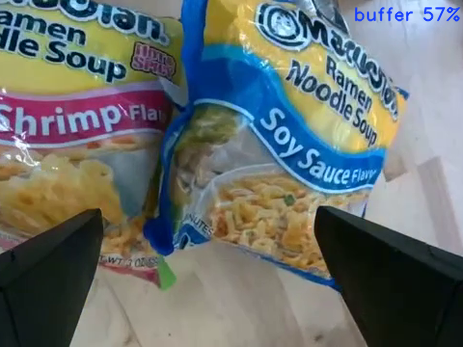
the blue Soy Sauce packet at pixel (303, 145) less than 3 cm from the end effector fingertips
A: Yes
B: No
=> B: No
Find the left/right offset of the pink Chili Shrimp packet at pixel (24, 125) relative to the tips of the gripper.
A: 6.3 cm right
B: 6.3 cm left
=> B: 6.3 cm left
